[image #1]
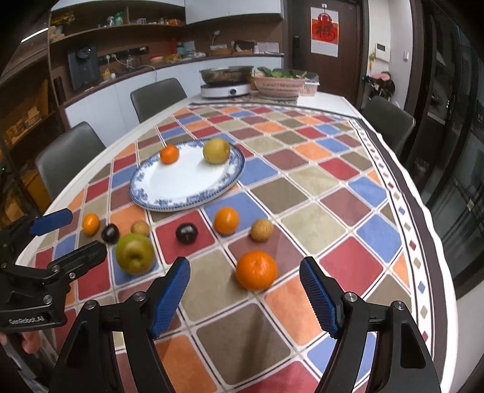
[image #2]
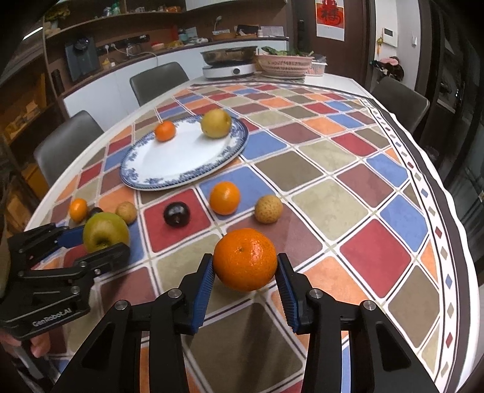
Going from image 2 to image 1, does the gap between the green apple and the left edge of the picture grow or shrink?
shrink
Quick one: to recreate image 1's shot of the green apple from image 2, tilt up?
yes
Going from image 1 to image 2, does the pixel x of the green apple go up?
yes
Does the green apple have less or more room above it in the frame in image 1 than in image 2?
more
